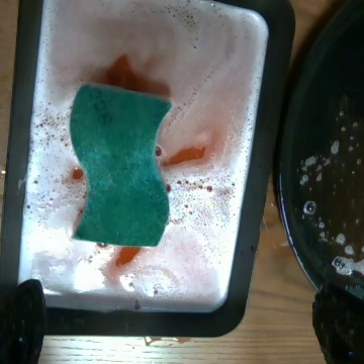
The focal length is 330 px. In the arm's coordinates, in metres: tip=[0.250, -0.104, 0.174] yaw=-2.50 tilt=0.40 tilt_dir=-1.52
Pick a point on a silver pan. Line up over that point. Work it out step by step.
Silver pan: at (279, 101)
Spot straight below the gripper: (132, 200)
Offset right in the picture ≈ 0.126 m
Offset up in the picture ≈ 0.078 m
Picture right, in the arm's axes = (cos(yaw), sin(yaw)) = (cos(-2.50), sin(-2.50)) = (-0.801, -0.598)
Picture up, in the arm's axes = (-sin(yaw), cos(yaw)) = (0.598, -0.801)
Move = offset right × picture right + offset up × picture up = 0.126 × (-0.801, -0.598) + 0.078 × (0.598, -0.801) = (-0.054, -0.138) m
Target = tip + move = (0.250, -0.104) + (-0.054, -0.138) = (0.196, -0.242) m
Distance to move = √((-0.054)² + (-0.138)²) = 0.148 m
Already lined up (within 0.02 m)? 0.148 ≥ 0.02, so no
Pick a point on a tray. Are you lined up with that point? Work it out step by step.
Tray: at (239, 243)
Spot straight below the gripper: (132, 200)
Offset right in the picture ≈ 0.094 m
Offset up in the picture ≈ -0.043 m
Picture right, in the arm's axes = (cos(yaw), sin(yaw)) = (cos(-2.50), sin(-2.50)) = (-0.801, -0.598)
Picture up, in the arm's axes = (-sin(yaw), cos(yaw)) = (0.598, -0.801)
Move = offset right × picture right + offset up × picture up = 0.094 × (-0.801, -0.598) + (-0.043) × (0.598, -0.801) = (-0.101, -0.022) m
Target = tip + move = (0.250, -0.104) + (-0.101, -0.022) = (0.149, -0.126) m
Distance to move = √((-0.101)² + (-0.022)²) = 0.103 m
Lined up (within 0.02 m)? 0.103 ≥ 0.02, so no
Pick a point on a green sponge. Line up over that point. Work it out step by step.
Green sponge: at (119, 167)
Spot straight below the gripper: (132, 200)
Offset right in the picture ≈ -0.009 m
Offset up in the picture ≈ 0.025 m
Picture right, in the arm's axes = (cos(yaw), sin(yaw)) = (cos(-2.50), sin(-2.50)) = (-0.801, -0.598)
Picture up, in the arm's axes = (-sin(yaw), cos(yaw)) = (0.598, -0.801)
Move = offset right × picture right + offset up × picture up = -0.009 × (-0.801, -0.598) + 0.025 × (0.598, -0.801) = (0.022, -0.015) m
Target = tip + move = (0.250, -0.104) + (0.022, -0.015) = (0.272, -0.119) m
Distance to move = √(0.022² + (-0.015)²) = 0.027 m
Already lined up (within 0.02 m)? 0.027 ≥ 0.02, so no
